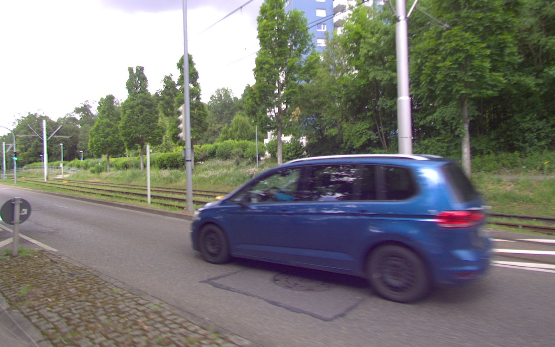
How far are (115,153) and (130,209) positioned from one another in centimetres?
3264

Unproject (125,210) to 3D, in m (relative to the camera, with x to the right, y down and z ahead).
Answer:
(-5.67, 1.34, 12.96)

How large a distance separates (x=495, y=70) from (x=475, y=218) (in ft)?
39.5

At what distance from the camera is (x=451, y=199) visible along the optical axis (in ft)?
12.6

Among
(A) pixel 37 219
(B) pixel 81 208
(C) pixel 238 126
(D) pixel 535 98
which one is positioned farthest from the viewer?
(C) pixel 238 126

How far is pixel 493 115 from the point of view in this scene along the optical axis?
1898 cm

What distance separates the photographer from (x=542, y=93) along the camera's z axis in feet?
51.8

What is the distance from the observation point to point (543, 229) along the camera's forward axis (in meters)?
3.39

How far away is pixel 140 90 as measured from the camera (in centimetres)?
3446

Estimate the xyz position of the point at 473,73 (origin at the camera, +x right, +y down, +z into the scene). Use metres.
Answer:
(6.53, -3.28, 12.42)

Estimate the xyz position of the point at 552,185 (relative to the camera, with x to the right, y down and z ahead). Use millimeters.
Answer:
(2463, 101, 3425)

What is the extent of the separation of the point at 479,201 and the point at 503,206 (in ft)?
0.64

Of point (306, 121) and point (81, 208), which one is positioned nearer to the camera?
point (81, 208)

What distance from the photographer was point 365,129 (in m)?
22.0

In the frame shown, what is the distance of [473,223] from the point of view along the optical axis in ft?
12.0

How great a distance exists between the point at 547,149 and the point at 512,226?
51.5 feet

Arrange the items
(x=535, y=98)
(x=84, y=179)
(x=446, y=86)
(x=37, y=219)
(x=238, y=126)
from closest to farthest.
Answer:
1. (x=37, y=219)
2. (x=446, y=86)
3. (x=535, y=98)
4. (x=84, y=179)
5. (x=238, y=126)

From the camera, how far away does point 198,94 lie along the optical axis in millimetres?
26864

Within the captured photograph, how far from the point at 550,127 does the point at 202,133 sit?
21948mm

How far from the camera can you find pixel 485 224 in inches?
140

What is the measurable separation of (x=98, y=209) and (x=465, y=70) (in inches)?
565

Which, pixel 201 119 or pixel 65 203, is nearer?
pixel 65 203

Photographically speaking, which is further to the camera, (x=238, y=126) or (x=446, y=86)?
(x=238, y=126)
